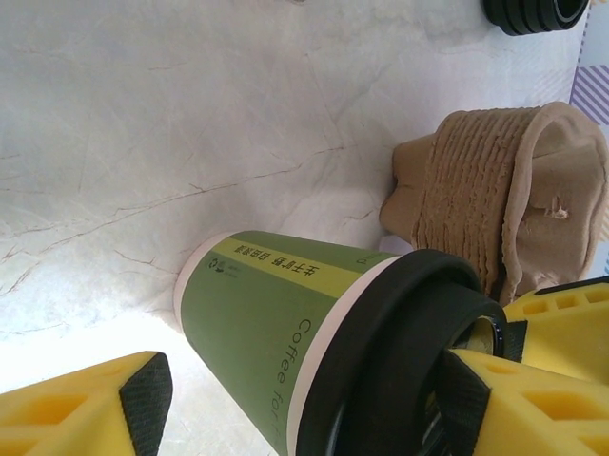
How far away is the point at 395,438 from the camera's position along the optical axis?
0.083 metres

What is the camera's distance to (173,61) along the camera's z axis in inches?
5.97

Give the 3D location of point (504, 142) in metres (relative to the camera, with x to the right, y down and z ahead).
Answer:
(0.105, -0.044, 0.189)

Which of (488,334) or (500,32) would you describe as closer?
(488,334)

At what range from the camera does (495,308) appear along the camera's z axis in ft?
0.351

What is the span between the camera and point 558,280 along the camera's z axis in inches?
9.03

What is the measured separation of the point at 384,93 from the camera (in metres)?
0.246

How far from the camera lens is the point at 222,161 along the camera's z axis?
0.576 feet

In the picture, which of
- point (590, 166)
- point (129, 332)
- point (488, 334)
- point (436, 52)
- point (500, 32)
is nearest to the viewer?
point (488, 334)

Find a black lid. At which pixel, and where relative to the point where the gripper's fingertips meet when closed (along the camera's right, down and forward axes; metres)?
(409, 324), offset (0.027, -0.011, 0.001)

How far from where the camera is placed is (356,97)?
0.228m

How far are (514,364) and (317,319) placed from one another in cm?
4.7

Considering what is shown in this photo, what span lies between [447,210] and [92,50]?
0.595ft

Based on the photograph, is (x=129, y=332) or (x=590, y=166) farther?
(x=590, y=166)

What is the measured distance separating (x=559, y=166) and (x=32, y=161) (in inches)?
11.10

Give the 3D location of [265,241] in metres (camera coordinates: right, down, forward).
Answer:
(-0.014, 0.005, 0.155)

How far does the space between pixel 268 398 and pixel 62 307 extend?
0.092m

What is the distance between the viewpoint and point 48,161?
0.130 metres
